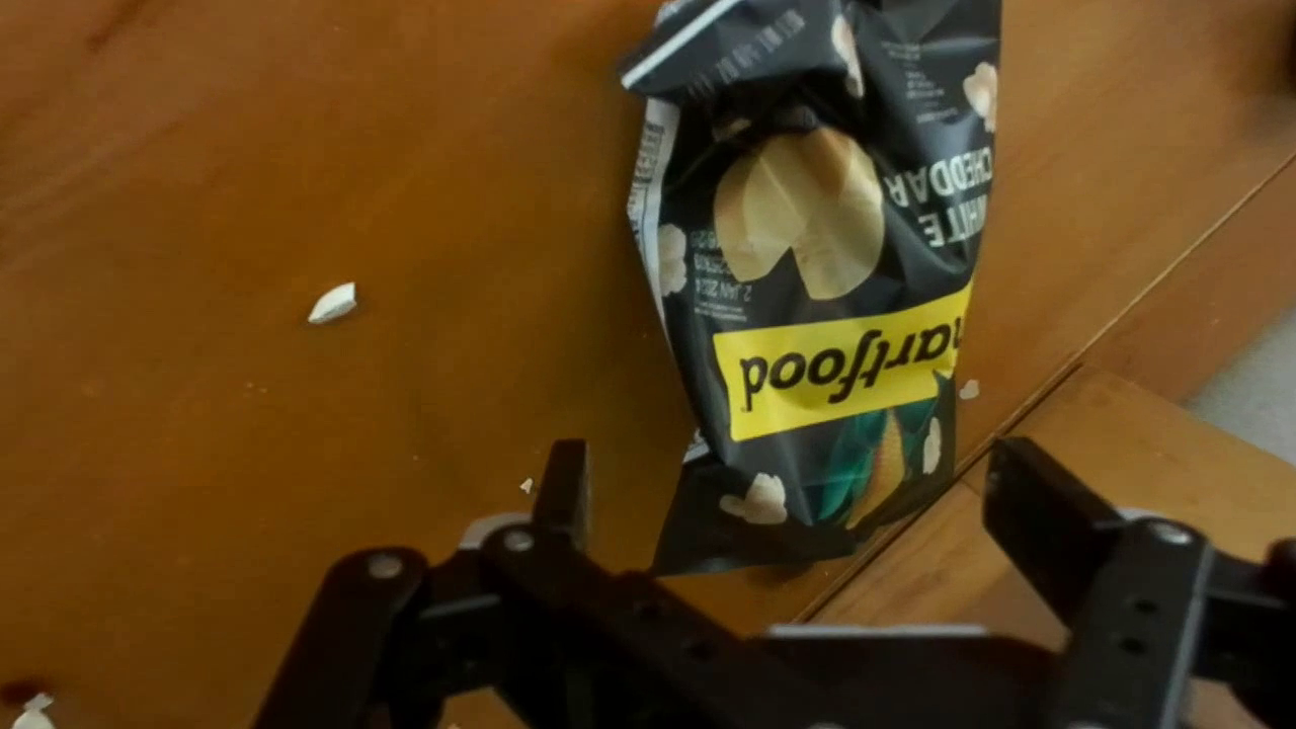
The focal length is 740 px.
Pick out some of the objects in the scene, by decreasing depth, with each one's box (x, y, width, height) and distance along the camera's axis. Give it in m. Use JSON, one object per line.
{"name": "white popcorn piece", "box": [922, 417, 20, 58], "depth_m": 0.230}
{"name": "white popcorn piece", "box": [719, 473, 69, 52], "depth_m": 0.212}
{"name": "white popcorn piece", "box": [963, 62, 35, 71], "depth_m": 0.197}
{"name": "white popcorn piece", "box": [658, 225, 29, 73], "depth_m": 0.187}
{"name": "black popcorn bag", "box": [620, 0, 380, 574], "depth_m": 0.187}
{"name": "white popcorn piece", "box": [308, 282, 48, 42], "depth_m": 0.178}

